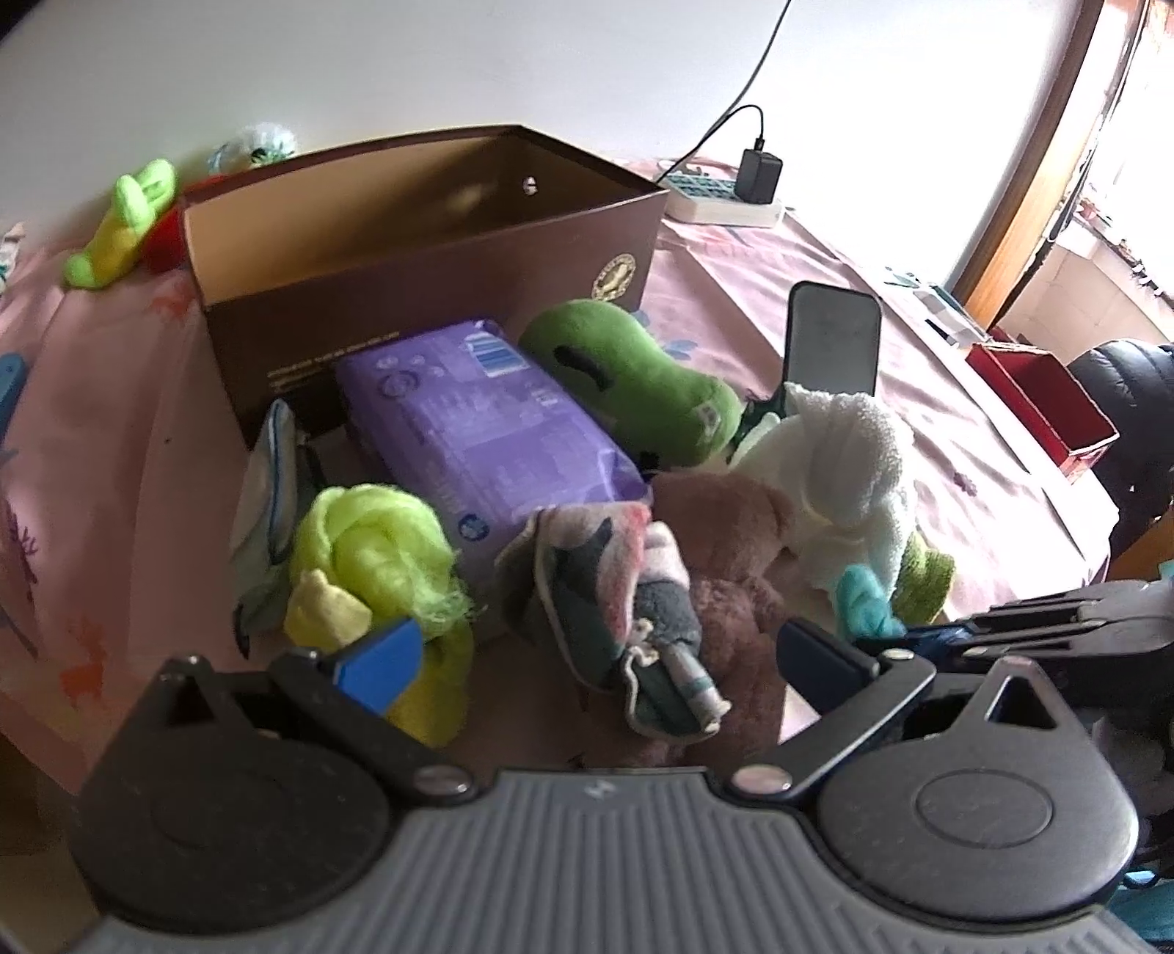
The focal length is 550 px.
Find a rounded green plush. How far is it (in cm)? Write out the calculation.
Pixel: (670, 415)
Edges: (563, 304), (712, 455)
Apparent span = √((712 - 563)² + (455 - 304)²) = 212 px
Real span ≈ 11.5 cm
Depth = focal length × real span / apparent span = 550 × 11.5 / 212 = 29.8 cm
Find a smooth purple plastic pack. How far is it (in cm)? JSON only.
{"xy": [467, 422], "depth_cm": 23.4}
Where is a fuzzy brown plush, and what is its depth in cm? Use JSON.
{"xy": [727, 521], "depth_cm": 23.4}
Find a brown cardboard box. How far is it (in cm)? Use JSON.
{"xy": [320, 256], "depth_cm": 38.2}
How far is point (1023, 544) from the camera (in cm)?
35.1
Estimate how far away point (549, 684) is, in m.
0.229
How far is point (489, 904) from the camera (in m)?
0.041
